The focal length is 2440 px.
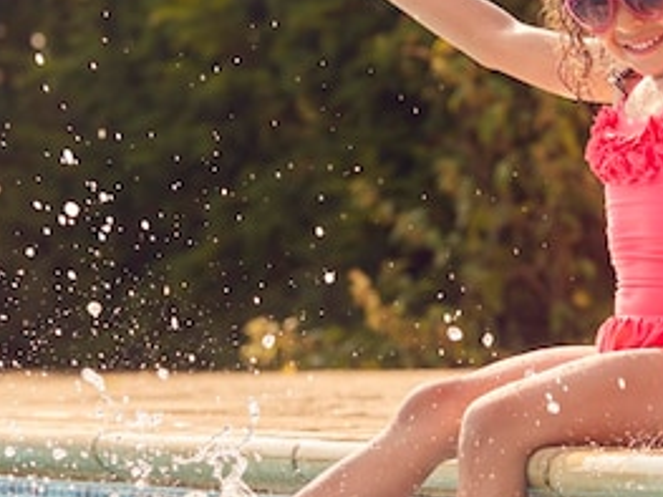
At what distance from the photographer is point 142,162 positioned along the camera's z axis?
30.1ft

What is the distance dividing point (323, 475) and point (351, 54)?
5203 millimetres

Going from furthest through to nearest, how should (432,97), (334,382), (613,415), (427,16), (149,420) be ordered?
(432,97) → (334,382) → (149,420) → (427,16) → (613,415)

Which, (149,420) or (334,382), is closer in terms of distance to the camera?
(149,420)

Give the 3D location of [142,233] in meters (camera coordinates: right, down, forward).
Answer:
(-0.72, -0.06, 9.28)

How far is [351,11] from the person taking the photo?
874 centimetres

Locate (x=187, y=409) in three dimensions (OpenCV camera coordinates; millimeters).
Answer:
(-325, 364, 5533)

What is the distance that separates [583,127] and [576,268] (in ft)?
1.58

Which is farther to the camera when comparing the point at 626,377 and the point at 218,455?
the point at 218,455

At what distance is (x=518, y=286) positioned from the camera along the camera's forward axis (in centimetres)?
828

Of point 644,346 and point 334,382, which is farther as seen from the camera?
point 334,382

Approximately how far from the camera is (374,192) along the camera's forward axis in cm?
848

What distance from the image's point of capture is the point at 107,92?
938 cm

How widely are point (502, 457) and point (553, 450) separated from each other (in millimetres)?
80

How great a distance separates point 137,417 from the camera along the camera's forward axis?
537 cm

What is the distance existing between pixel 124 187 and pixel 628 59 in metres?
5.78

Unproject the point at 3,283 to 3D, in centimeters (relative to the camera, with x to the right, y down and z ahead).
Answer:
(-130, 14, 973)

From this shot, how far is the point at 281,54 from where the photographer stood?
8851 mm

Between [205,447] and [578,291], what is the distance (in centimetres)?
400

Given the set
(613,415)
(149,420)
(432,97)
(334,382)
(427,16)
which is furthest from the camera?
(432,97)

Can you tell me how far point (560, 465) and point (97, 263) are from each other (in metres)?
6.09

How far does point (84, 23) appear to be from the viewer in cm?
956

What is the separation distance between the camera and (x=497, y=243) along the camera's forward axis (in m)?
8.22
